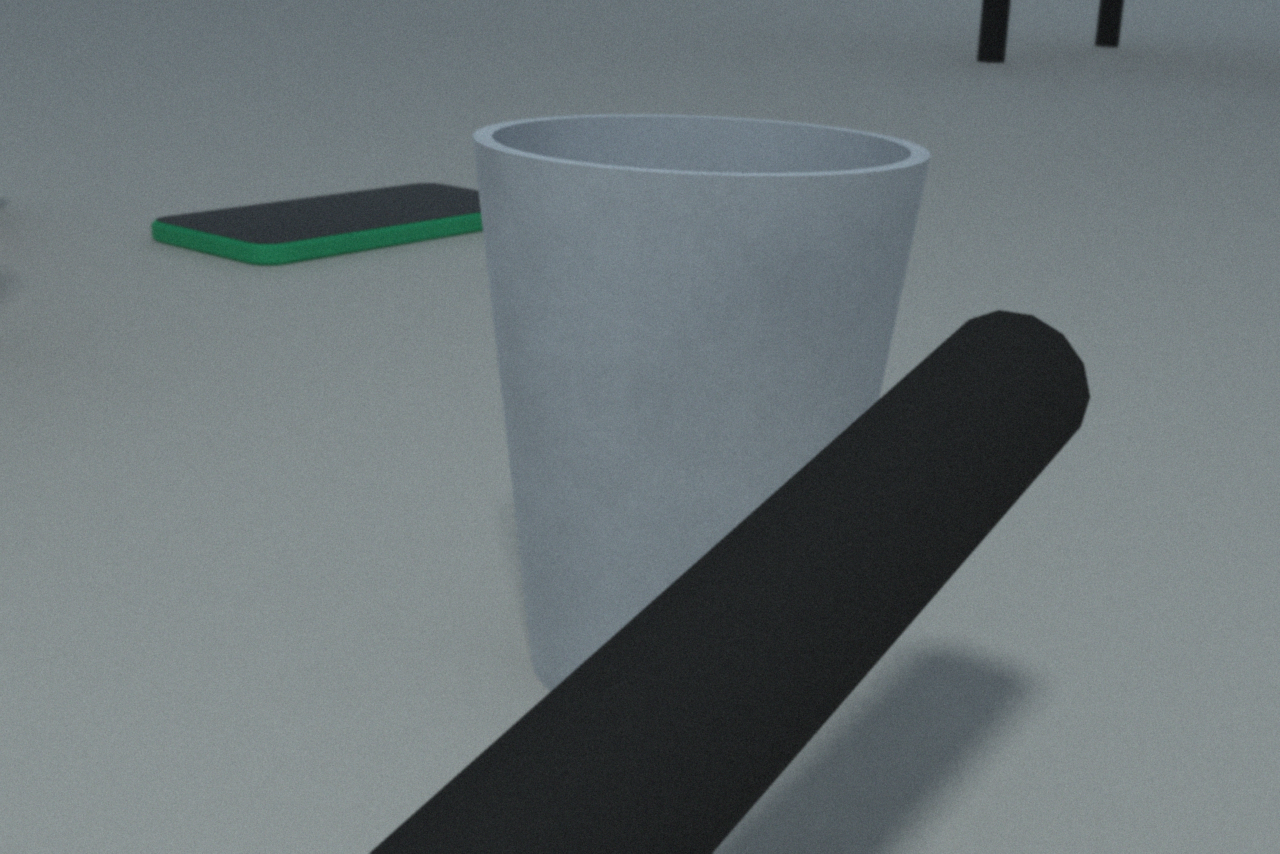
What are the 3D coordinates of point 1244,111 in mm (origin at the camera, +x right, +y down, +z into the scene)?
(471, -246, 1280)

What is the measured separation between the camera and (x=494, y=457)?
1.303 feet

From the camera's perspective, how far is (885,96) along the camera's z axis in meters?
1.290

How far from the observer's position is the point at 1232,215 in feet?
2.594

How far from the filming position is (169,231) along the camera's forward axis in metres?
0.624

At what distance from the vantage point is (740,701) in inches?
6.17

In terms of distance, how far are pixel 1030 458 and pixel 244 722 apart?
0.133 metres

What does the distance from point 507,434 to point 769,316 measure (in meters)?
0.055

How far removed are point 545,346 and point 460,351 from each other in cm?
24.5

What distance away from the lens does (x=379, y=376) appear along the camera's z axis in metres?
0.462

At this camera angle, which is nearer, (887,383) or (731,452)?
(731,452)

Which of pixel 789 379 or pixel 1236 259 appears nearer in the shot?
pixel 789 379

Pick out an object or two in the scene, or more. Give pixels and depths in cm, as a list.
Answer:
- phone [325, 224]: 63.6 cm

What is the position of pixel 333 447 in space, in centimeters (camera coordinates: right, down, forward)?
(-7.5, 0.5, 40.0)

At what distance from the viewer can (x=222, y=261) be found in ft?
1.979

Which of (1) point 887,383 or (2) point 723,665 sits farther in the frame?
(1) point 887,383

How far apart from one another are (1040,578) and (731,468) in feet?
0.370

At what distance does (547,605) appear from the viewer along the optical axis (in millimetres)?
271
